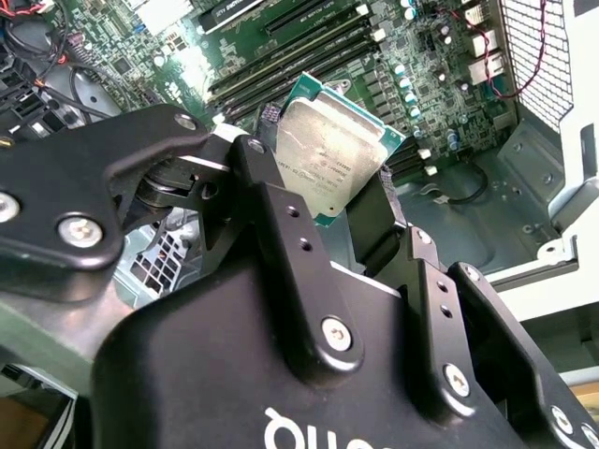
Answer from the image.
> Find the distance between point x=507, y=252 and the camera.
25.8 cm
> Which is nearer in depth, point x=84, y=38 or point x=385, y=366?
Point x=385, y=366
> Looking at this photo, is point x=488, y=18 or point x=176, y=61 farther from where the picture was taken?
Point x=176, y=61
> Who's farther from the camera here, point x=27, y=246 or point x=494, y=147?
Point x=494, y=147
